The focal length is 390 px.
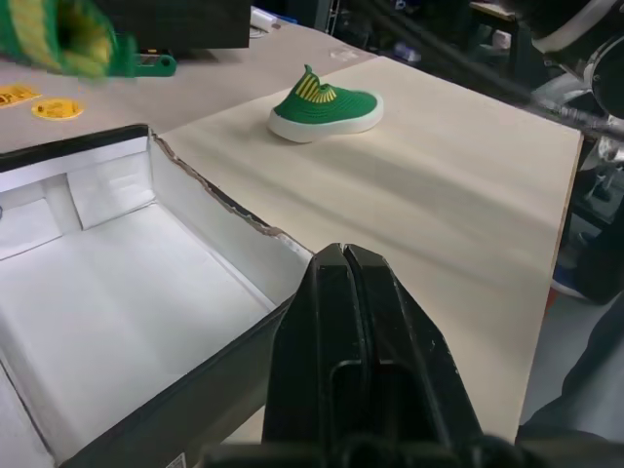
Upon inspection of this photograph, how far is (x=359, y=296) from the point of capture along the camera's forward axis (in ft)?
0.232

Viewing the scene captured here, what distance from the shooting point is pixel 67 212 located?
0.246 metres

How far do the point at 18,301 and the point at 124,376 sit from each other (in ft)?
0.262

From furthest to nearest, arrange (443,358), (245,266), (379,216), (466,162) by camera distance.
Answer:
(466,162), (379,216), (245,266), (443,358)

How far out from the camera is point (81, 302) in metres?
0.219

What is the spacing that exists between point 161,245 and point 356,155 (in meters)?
0.234

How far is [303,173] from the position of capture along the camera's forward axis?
370mm

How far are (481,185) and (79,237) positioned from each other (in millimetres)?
377

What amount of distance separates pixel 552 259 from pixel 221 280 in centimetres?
28.3

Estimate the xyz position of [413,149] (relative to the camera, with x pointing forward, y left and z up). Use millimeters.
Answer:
(448, -121, 101)

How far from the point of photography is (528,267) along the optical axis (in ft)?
1.049

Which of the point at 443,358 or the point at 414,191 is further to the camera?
the point at 414,191

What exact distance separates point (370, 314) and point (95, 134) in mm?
237

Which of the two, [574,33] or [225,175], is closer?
[574,33]

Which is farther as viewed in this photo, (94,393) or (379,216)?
(379,216)

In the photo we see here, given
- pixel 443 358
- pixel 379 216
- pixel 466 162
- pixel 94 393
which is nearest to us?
pixel 443 358

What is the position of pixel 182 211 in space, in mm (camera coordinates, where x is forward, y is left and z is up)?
(271, 89, 18)

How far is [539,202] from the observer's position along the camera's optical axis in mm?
409

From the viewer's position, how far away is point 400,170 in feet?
1.334

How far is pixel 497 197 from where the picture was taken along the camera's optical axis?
1.312 feet

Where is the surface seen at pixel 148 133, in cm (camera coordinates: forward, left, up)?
(25.4, 10.7, 6.8)

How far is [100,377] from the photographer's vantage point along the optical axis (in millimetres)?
190

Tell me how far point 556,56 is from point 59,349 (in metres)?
0.336
